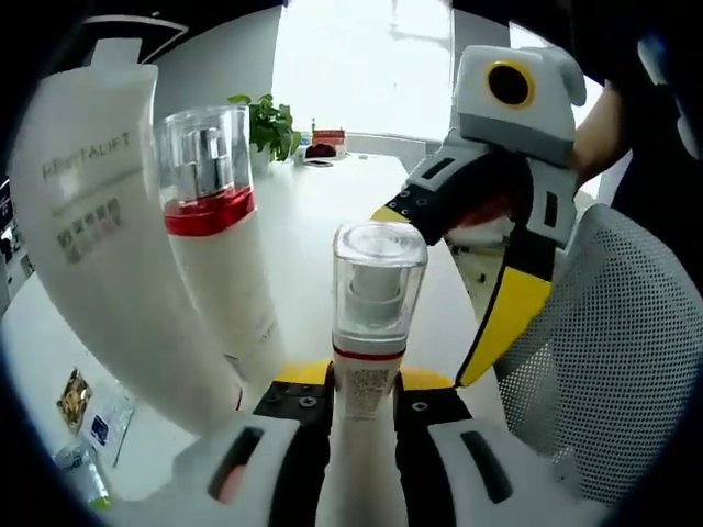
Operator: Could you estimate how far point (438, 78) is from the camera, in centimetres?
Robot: 165.4 cm.
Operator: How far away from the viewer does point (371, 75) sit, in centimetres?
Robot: 171.1 cm.
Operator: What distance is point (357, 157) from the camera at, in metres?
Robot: 1.333 m.
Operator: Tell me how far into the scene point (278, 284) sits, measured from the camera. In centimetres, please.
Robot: 24.3 cm.
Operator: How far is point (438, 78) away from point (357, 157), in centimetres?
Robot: 146.1 cm.
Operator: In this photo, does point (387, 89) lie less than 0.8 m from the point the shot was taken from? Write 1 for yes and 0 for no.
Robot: 0
